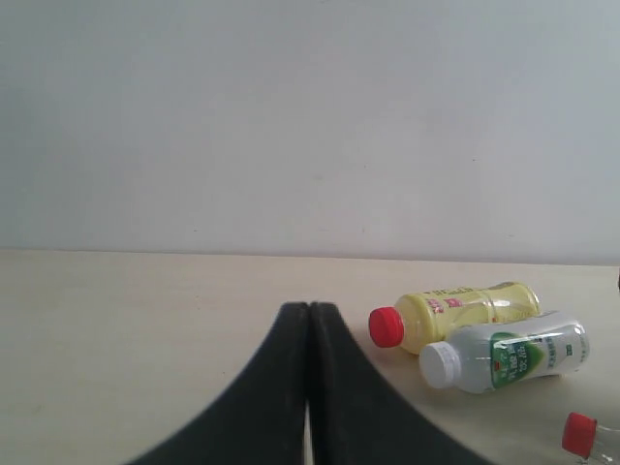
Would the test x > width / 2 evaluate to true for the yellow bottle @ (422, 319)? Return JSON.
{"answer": "yes"}
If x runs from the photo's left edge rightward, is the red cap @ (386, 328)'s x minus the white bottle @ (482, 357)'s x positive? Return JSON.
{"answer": "no"}
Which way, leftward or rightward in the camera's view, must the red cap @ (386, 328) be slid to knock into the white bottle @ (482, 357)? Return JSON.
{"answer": "rightward"}
